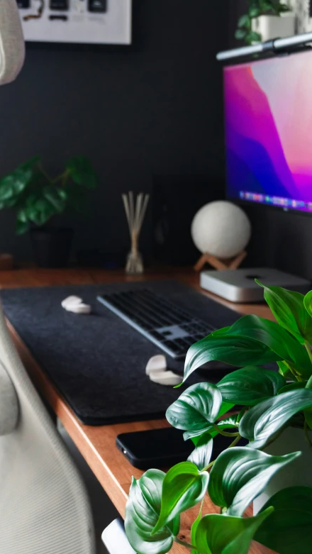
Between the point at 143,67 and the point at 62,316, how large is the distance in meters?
1.10

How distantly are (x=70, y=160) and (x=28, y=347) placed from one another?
99 centimetres

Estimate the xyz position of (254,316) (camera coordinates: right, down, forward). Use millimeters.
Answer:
(81, 32, 605)

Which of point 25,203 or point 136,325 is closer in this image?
point 136,325

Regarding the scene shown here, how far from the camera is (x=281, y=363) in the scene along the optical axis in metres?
0.61

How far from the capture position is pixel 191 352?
0.57 m

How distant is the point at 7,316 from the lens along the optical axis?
151cm

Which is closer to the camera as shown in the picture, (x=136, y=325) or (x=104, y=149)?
(x=136, y=325)

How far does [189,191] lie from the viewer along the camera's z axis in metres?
2.18

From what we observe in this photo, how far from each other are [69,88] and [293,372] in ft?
5.98

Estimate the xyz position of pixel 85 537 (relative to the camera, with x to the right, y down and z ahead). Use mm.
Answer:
(-100, 369, 1043)

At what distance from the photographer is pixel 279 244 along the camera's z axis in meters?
2.11

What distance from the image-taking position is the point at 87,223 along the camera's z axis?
2330 mm

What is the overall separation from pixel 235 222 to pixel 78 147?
1.96ft

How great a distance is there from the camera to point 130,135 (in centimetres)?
233

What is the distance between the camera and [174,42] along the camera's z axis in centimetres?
233

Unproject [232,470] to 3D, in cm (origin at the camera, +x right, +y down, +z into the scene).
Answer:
(5, 12, 46)

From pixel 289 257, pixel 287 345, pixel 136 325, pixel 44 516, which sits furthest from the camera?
pixel 289 257

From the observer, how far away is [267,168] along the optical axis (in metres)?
1.76

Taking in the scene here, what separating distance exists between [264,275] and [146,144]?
28.1 inches

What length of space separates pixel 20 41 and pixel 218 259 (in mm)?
1175

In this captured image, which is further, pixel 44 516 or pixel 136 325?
pixel 136 325

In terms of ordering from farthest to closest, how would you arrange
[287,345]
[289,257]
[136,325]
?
[289,257] → [136,325] → [287,345]
